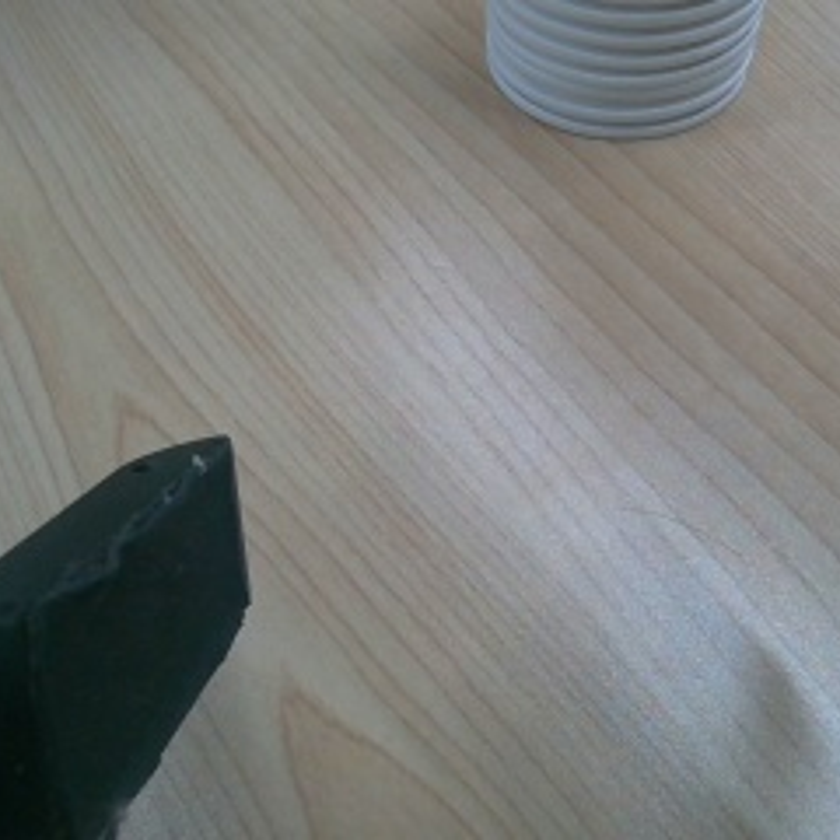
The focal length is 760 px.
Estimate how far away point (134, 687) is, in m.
0.069
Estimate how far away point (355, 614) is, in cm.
13.7
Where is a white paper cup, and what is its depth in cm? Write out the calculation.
Location: (621, 68)
Opposite edges: (491, 70), (743, 70)
Size in the image = 743 - 491 = 252 px
Actual size: about 6.5 cm
Depth = focal length * actual size / size in the image = 760 * 6.5 / 252 = 19.6 cm
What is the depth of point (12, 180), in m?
0.192
